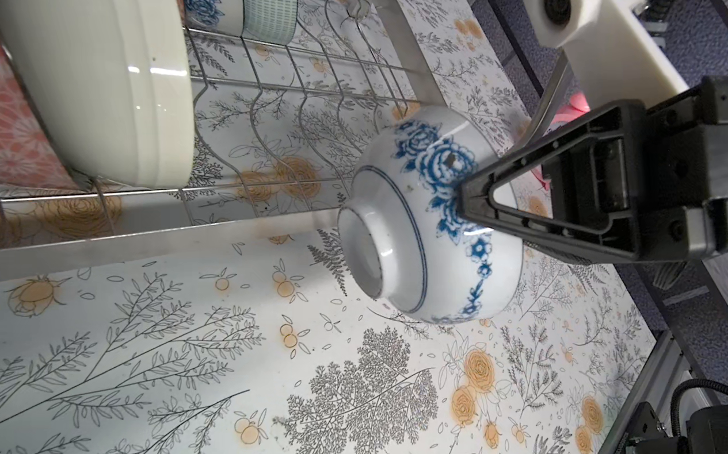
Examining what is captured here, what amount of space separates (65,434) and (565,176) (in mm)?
274

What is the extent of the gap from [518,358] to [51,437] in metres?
0.367

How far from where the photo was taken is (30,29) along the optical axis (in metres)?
0.171

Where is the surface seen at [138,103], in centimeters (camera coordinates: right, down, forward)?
(-9.3, -4.8, 18.5)

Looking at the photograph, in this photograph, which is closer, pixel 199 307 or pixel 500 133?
pixel 199 307

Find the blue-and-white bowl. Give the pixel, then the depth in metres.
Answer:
(405,267), 0.176 metres

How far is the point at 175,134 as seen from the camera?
0.649 feet

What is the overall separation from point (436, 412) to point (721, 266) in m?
0.567

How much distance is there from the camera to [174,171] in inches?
8.41

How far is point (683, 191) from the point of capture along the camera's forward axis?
5.44 inches

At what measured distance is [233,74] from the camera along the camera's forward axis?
369mm

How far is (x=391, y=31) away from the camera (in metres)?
0.449

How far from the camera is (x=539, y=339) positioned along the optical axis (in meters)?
0.419

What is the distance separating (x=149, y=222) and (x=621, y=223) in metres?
0.278

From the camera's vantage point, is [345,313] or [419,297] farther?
[345,313]

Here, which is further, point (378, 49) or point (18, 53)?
point (378, 49)

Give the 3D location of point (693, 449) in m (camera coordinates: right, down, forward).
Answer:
(0.335, 0.212, 0.332)

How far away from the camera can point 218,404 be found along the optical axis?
9.71 inches
